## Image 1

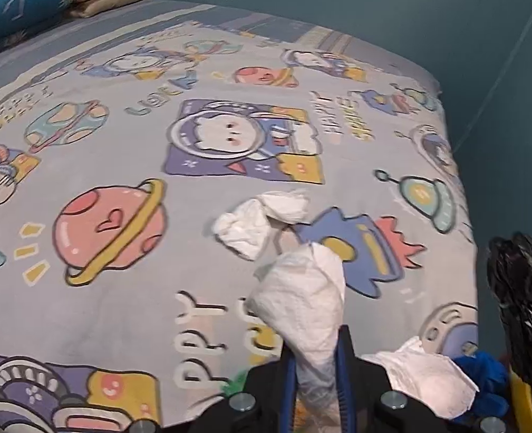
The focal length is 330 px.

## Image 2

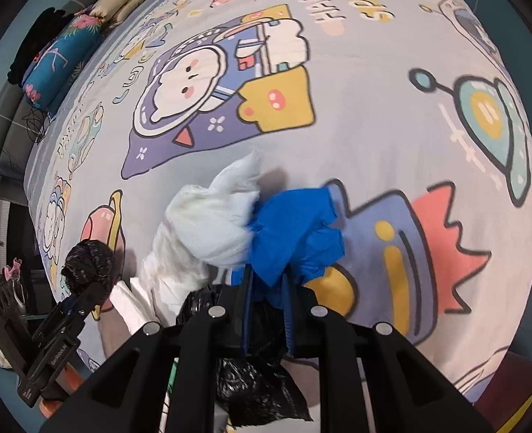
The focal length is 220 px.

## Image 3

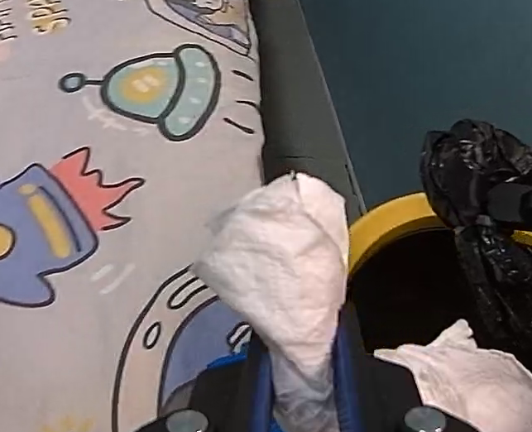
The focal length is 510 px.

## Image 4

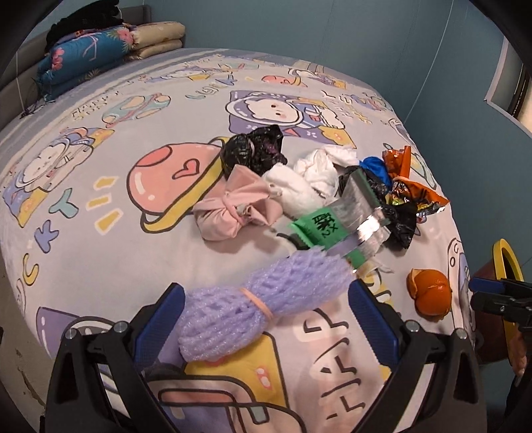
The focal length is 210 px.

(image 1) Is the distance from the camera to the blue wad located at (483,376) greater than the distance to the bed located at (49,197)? no
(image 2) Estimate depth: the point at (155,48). 11.4 inches
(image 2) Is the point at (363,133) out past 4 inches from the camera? yes
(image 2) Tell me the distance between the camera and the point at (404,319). 4.4 inches
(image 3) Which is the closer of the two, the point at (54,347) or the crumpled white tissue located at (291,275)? the crumpled white tissue located at (291,275)
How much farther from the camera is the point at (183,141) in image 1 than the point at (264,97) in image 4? 3.2 inches
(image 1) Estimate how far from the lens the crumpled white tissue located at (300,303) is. 4.0 inches
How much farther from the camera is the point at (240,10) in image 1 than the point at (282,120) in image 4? 45.9 inches
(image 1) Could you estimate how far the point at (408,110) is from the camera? 31.5 inches
